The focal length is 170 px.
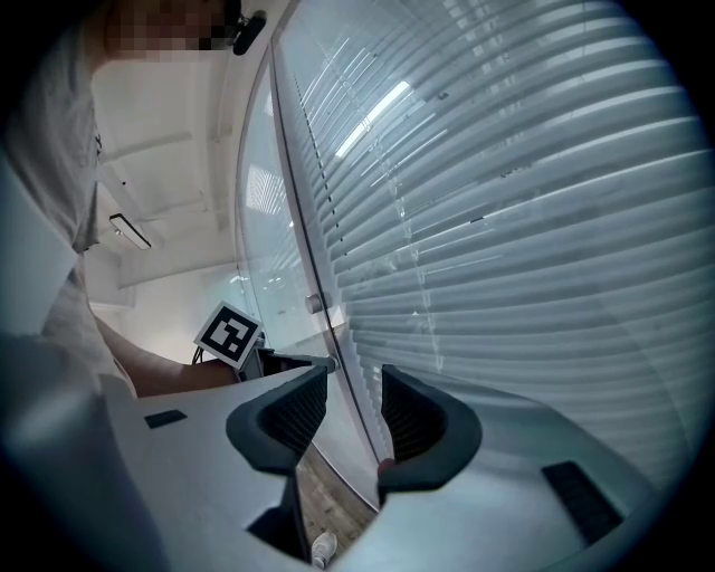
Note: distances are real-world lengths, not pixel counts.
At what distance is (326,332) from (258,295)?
0.987 m

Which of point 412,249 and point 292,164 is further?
point 292,164

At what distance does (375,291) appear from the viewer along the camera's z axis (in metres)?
0.209

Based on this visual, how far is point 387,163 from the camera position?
6.05 inches

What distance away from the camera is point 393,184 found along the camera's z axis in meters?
0.155

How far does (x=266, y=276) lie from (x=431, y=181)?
72.9cm

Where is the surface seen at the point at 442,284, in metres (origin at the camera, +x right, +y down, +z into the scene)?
(0.077, -0.001, 0.142)

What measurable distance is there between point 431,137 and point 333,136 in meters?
0.162

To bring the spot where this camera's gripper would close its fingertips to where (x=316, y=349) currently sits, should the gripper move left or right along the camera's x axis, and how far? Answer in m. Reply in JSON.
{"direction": "left", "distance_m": 0.089}

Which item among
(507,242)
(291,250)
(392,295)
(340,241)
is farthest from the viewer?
(291,250)

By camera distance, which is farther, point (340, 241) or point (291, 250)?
point (291, 250)

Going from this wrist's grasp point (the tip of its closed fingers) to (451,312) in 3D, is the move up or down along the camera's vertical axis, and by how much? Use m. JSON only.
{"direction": "up", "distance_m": 0.028}

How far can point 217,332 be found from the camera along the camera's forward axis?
0.544ft

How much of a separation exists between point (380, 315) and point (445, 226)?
5.09 inches

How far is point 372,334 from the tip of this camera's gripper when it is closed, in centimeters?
12.8

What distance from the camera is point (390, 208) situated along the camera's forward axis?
166 millimetres

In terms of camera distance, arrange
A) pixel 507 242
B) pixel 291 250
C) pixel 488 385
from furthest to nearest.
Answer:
pixel 291 250, pixel 488 385, pixel 507 242

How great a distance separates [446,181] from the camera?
0.383 ft

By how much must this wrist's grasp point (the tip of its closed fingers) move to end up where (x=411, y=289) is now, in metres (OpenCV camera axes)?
(0.064, -0.048, 0.063)

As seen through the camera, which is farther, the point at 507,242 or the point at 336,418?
the point at 336,418

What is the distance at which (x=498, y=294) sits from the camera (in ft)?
0.349

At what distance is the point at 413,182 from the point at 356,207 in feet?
0.270

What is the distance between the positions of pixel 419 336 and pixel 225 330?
0.229m

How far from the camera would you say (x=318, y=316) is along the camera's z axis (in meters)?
0.277

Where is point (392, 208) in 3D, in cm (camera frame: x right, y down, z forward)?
(3.7, -8.0, 16.4)

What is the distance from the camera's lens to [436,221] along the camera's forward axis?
5.26 inches

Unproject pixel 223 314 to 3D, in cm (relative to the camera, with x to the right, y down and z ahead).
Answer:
(-16.8, 3.7, 18.0)
